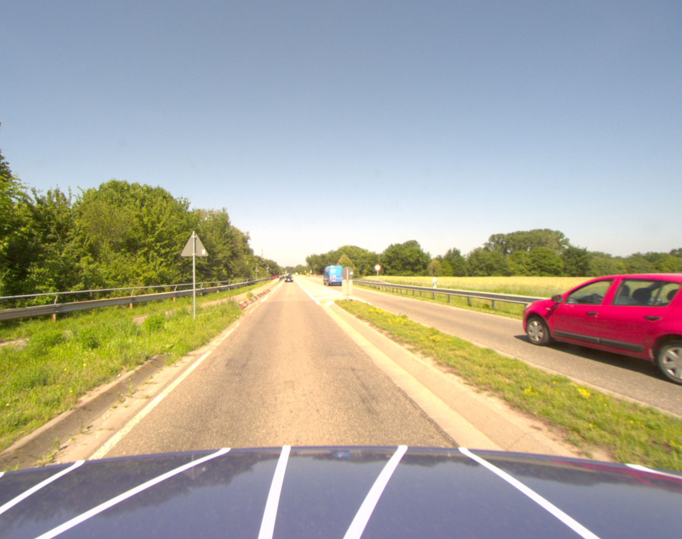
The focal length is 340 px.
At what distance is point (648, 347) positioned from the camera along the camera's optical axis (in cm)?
562

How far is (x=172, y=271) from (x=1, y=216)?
35.1ft

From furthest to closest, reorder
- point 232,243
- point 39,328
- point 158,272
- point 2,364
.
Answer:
point 232,243
point 158,272
point 39,328
point 2,364

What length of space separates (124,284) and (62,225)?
12.9 feet

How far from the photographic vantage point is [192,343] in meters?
7.43

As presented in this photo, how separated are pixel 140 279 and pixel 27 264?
5510 millimetres

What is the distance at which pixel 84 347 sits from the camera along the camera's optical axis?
612 cm

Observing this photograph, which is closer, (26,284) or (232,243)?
(26,284)

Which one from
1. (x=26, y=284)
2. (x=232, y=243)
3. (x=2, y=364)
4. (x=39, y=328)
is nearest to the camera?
(x=2, y=364)

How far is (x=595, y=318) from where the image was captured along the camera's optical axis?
6490 millimetres

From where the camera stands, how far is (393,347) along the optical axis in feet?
25.1

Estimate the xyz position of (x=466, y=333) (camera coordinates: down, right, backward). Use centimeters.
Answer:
(190, 354, -1083)

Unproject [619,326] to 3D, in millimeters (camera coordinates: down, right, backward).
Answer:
(900, 4294, -6226)

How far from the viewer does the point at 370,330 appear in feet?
33.7

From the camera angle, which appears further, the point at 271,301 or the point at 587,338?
the point at 271,301

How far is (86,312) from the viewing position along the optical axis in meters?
11.4

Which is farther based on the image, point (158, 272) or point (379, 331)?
point (158, 272)

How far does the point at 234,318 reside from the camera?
465 inches

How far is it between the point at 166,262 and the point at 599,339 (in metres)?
20.3

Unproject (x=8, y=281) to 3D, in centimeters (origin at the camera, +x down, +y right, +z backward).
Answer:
(41, -1169, -1034)

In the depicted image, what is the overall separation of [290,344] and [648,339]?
6639 mm

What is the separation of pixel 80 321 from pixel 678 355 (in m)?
15.1

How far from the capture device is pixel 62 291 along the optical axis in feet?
42.8
